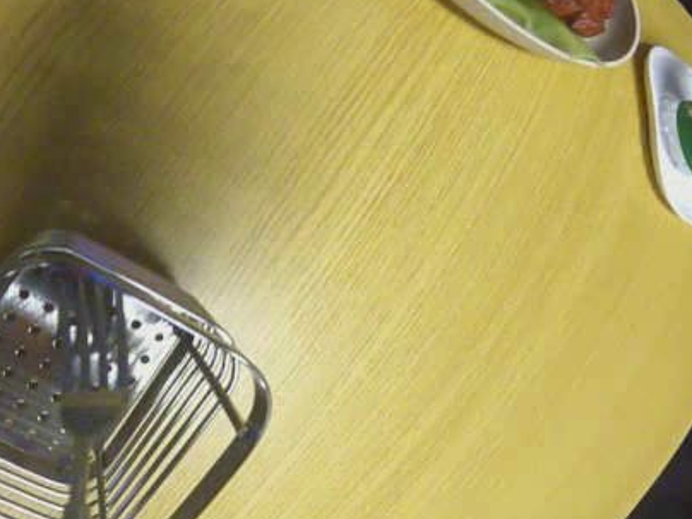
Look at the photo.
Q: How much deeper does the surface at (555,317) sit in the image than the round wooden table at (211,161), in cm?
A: about 8.7 centimetres
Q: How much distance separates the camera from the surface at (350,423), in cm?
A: about 25.2 centimetres
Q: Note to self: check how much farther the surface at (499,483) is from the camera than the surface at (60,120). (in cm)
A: about 11.4 centimetres
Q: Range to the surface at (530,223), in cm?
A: about 28.5 centimetres
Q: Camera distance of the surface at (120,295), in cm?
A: about 19.0 centimetres
